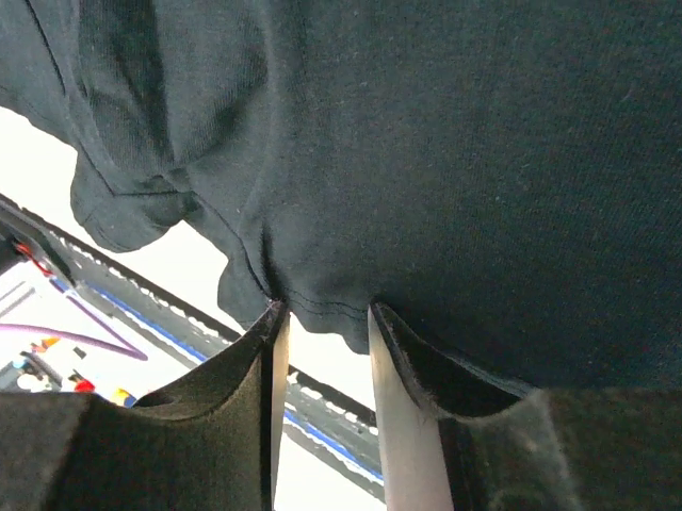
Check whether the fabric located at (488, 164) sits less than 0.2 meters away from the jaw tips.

Yep.

